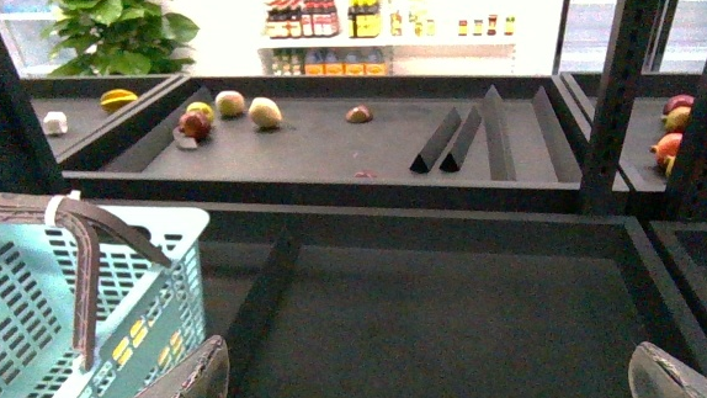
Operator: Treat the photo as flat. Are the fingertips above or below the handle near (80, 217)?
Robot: In the photo, the fingertips are below the handle near (80, 217).
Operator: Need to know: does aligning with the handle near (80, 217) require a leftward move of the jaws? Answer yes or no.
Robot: Yes
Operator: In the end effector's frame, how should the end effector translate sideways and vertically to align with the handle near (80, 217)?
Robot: It's 25.6 cm left and 10.6 cm down in the gripper's frame.
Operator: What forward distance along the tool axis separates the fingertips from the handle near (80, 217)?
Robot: Roughly 27.5 cm ahead of the tips.
